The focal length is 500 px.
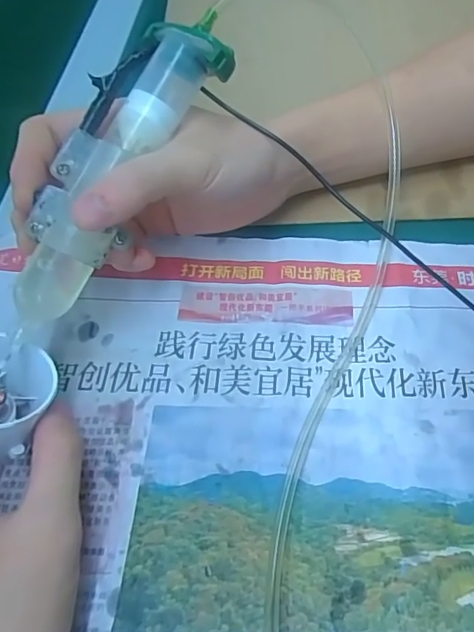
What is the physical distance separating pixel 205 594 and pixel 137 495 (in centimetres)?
5.3

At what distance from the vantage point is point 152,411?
10.63 inches

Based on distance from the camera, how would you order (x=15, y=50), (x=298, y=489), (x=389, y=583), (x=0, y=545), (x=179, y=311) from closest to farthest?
(x=0, y=545) < (x=389, y=583) < (x=298, y=489) < (x=179, y=311) < (x=15, y=50)

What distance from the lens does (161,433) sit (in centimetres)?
26.4

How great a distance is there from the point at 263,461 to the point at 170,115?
174mm

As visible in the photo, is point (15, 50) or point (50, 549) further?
point (15, 50)

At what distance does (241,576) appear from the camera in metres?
0.232

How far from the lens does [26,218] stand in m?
0.245

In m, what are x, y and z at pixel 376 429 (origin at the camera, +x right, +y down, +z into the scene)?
(0.072, 0.056, 0.252)

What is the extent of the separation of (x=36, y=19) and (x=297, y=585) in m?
1.694

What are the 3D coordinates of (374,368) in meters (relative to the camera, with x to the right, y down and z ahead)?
(0.076, 0.028, 0.267)

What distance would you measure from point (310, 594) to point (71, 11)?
174.3 centimetres

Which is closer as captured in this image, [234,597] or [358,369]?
[234,597]

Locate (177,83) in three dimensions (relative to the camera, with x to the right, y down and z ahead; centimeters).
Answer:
(-2.9, -12.1, 25.7)

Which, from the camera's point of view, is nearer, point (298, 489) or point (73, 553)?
point (73, 553)

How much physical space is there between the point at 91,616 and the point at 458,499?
16.5cm

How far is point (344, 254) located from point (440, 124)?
4.17 inches

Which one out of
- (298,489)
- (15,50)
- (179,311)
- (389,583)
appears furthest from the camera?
(15,50)

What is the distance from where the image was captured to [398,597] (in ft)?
0.722

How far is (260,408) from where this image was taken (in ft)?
0.867

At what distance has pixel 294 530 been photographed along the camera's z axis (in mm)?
237

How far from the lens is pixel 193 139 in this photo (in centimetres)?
24.7

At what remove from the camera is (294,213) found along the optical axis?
1.036ft
